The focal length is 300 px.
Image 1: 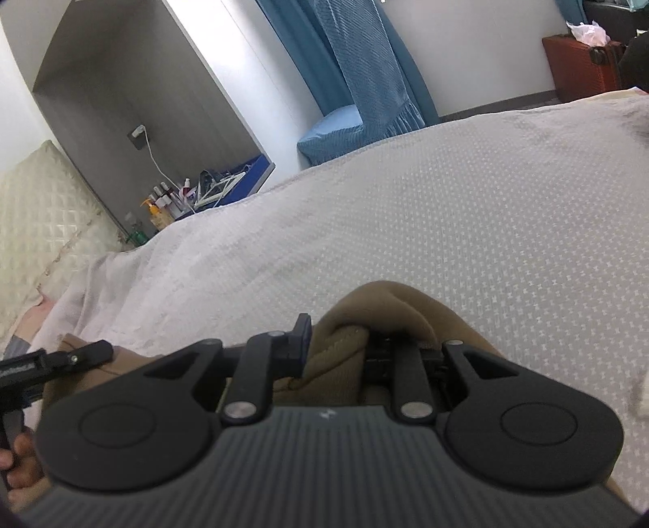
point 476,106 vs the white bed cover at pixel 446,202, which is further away point 476,106
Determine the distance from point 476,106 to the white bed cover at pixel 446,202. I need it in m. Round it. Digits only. 1.85
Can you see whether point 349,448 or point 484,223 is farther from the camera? point 484,223
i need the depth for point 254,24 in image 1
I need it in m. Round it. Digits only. 1.21
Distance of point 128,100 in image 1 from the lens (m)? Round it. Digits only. 1.02
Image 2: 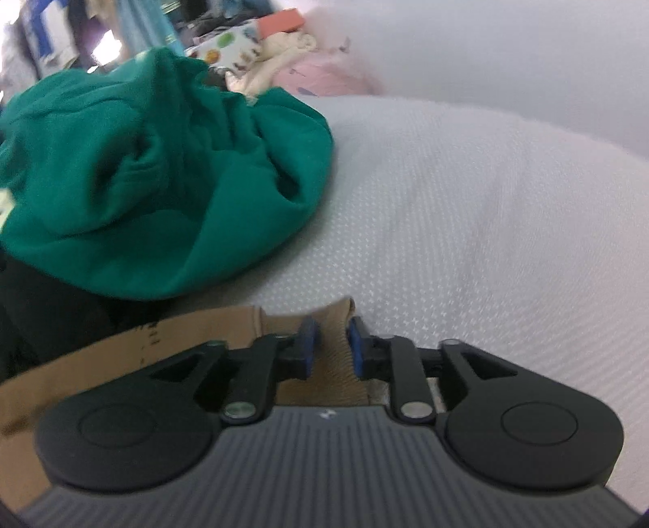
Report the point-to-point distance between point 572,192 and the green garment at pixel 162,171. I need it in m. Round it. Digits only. 0.34
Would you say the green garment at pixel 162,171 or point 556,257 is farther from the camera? green garment at pixel 162,171
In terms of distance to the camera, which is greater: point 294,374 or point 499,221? point 499,221
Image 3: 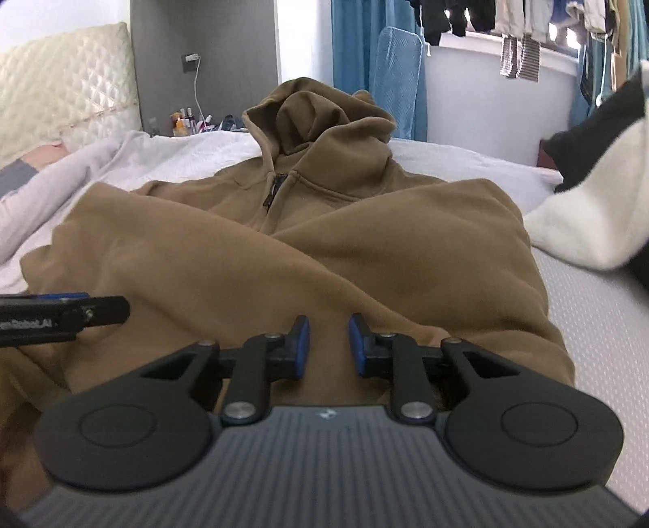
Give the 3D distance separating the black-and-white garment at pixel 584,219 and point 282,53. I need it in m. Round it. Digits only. 1.30
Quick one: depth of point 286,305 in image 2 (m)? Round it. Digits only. 0.20
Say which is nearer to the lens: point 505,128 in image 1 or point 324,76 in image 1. point 505,128 in image 1
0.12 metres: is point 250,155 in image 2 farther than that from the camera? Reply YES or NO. YES
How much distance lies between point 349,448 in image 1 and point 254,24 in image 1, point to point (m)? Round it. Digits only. 1.74
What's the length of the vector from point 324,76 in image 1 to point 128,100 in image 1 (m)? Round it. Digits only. 1.12
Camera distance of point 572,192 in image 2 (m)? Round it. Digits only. 0.19
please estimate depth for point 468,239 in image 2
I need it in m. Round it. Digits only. 0.19
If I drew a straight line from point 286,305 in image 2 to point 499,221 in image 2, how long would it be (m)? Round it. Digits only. 0.17
